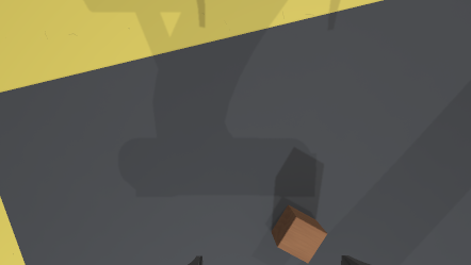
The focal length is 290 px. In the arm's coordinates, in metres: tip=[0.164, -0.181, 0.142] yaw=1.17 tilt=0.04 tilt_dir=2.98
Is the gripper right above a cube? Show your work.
Cube: pixel (298, 234)
Spot straight below the gripper: (256, 213)
Error right in the picture ≈ 0.028 m
Error up in the picture ≈ -0.007 m
Picture right, in the arm's axes = (cos(yaw), sin(yaw)) = (cos(1.17), sin(1.17)) = (0.390, 0.921)
Picture up, in the arm's axes = (-sin(yaw), cos(yaw)) = (-0.921, 0.390)
Move = error right × picture right + error up × picture up = 0.028 × (0.390, 0.921) + (-0.007) × (-0.921, 0.390) = (0.017, 0.023) m
Target = tip + move = (0.164, -0.181) + (0.017, 0.023) = (0.181, -0.158) m
Distance to move = √(0.017² + 0.023²) = 0.029 m
Lined up (within 0.02 m)? 0.029 ≥ 0.02, so no
